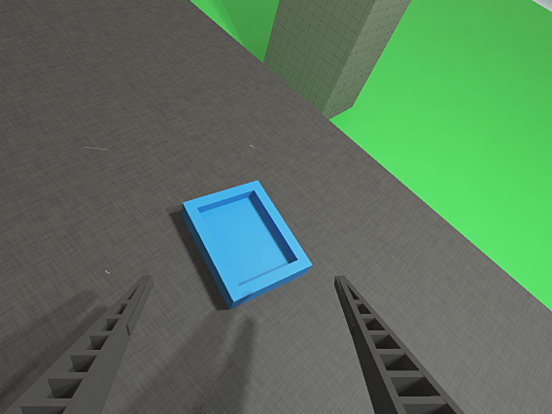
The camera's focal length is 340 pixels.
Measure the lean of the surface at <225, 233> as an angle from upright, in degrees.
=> 90°
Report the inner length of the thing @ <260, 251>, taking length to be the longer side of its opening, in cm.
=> 6.5 cm
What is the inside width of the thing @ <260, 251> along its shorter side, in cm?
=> 4.7 cm
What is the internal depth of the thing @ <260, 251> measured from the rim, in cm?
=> 0.8 cm
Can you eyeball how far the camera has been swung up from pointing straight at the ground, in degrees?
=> 39°
